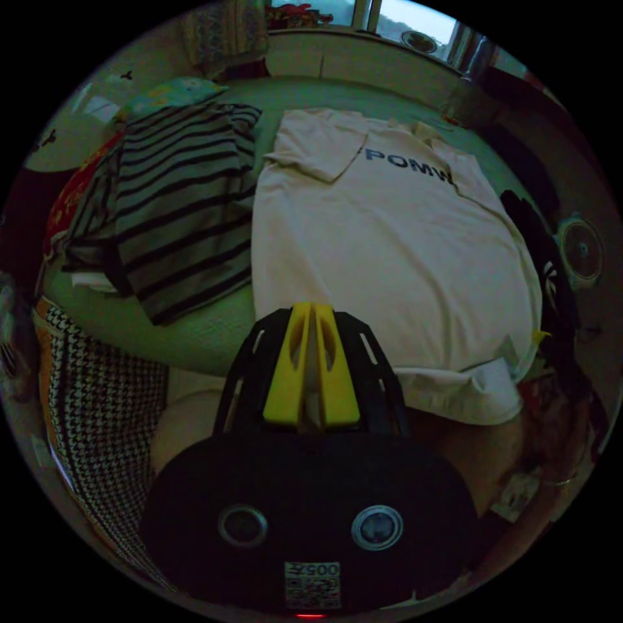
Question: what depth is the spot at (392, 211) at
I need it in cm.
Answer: 28.3 cm

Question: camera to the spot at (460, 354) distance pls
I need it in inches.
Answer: 9.5 in

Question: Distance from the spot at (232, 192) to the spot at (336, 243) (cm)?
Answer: 18.6 cm

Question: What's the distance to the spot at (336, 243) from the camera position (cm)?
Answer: 26.2 cm

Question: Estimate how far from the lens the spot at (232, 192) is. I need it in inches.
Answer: 9.0 in

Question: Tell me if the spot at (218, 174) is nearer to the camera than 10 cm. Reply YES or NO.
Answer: NO

